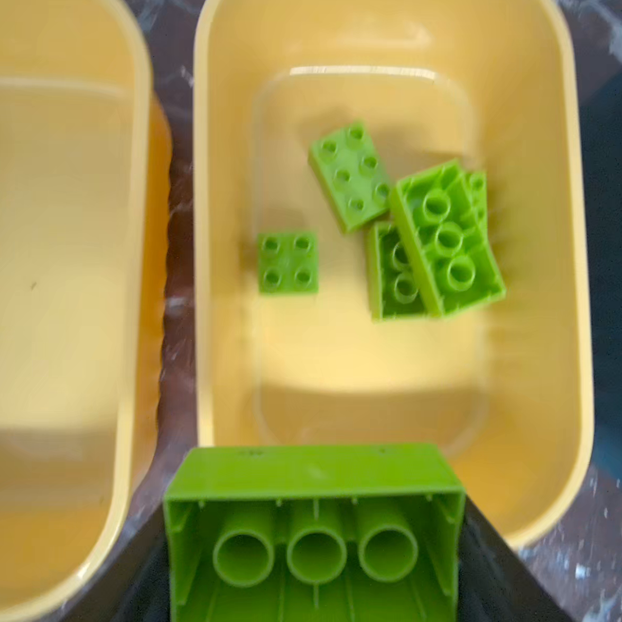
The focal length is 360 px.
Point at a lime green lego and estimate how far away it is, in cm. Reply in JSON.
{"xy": [289, 259], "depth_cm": 18.9}
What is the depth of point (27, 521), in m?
0.180
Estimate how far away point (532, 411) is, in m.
0.180
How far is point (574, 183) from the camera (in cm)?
15.3
